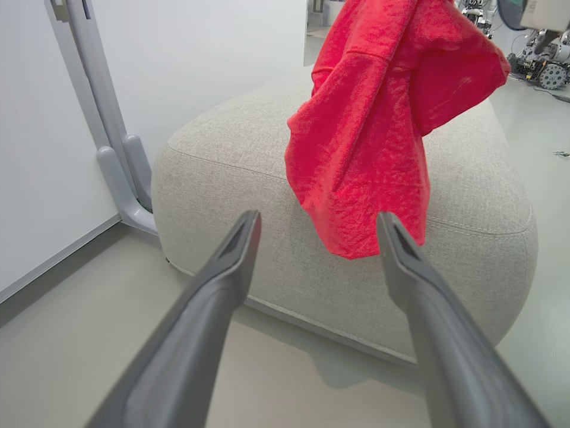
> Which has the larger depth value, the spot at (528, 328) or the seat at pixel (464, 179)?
The spot at (528, 328), by depth.
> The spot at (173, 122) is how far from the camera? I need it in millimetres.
That's 762 millimetres.
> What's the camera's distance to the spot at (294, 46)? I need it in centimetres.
It's 119.1 centimetres away.
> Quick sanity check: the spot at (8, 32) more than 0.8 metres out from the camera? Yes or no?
no
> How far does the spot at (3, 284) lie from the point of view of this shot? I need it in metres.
Its depth is about 0.518 metres.
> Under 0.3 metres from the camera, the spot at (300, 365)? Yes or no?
no
